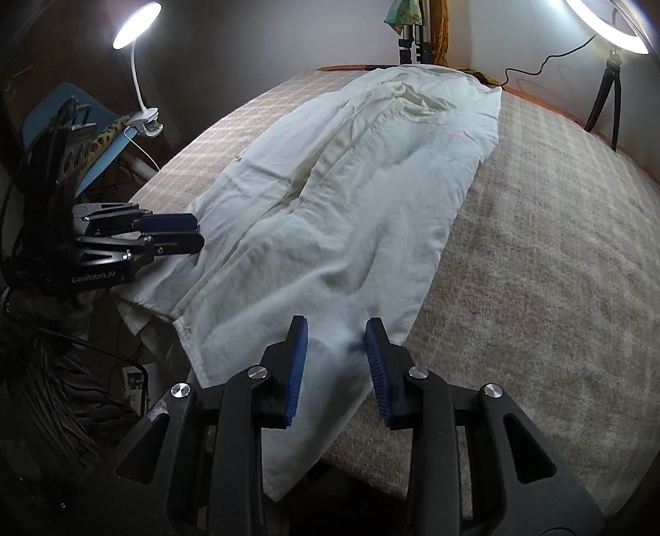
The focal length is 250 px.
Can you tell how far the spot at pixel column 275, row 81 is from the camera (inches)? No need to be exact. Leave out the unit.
26

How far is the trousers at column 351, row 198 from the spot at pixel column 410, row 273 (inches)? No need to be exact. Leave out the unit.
3

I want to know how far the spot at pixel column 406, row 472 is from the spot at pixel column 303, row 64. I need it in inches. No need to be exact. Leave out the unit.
33

